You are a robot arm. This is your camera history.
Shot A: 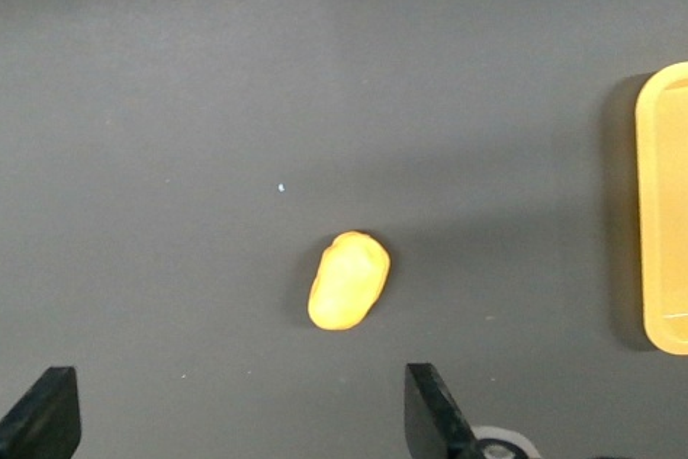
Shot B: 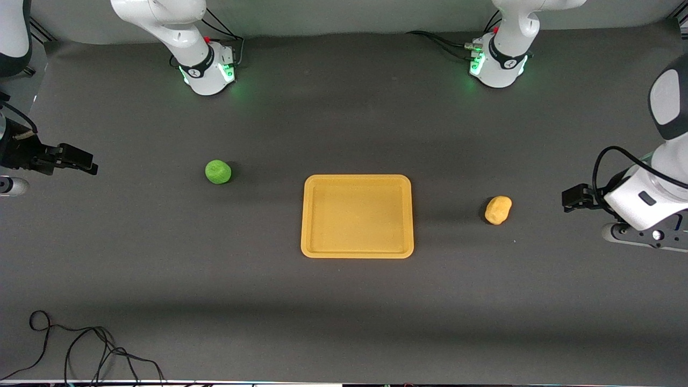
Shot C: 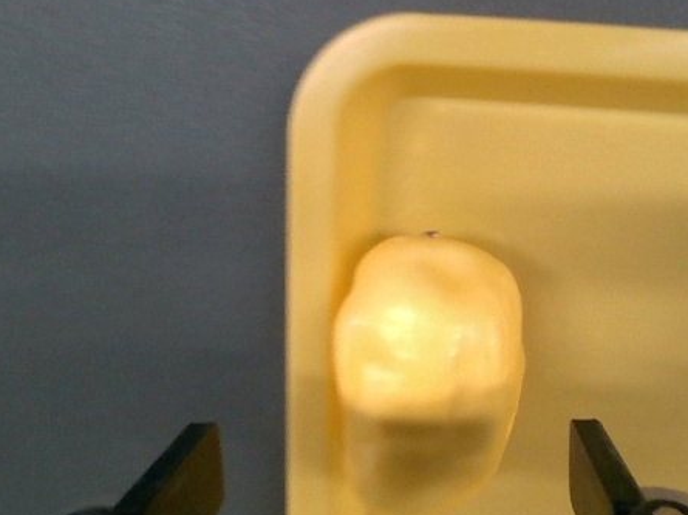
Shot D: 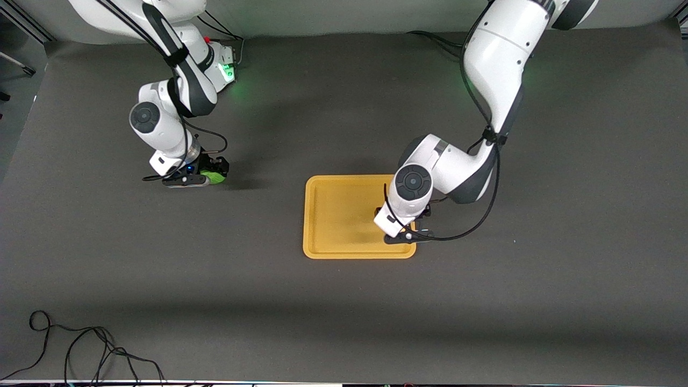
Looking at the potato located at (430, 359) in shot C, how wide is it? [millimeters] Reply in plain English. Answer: It measures about 60 mm.
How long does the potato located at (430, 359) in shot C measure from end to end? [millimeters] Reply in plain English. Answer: It measures roughly 88 mm.
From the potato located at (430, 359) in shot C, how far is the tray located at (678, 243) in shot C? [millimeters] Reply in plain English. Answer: It comes to 99 mm.
